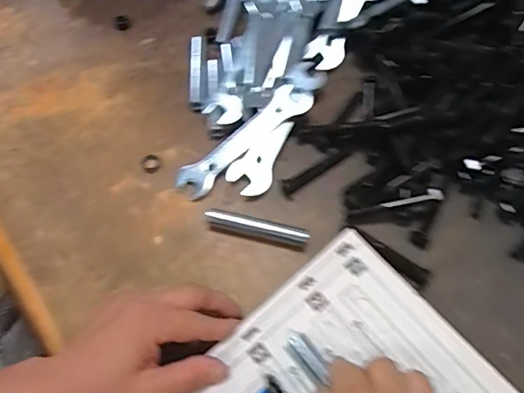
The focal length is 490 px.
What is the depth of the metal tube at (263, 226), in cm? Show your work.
Opposite edges: (204, 217), (308, 240)
True span ≈ 9.1 cm
Span in the image = sqrt((308 - 204)^2 + (240 - 217)^2) = 107 px
Distance = focal length * true span / span in the image = 490 * 9.1 / 107 = 41.7 cm
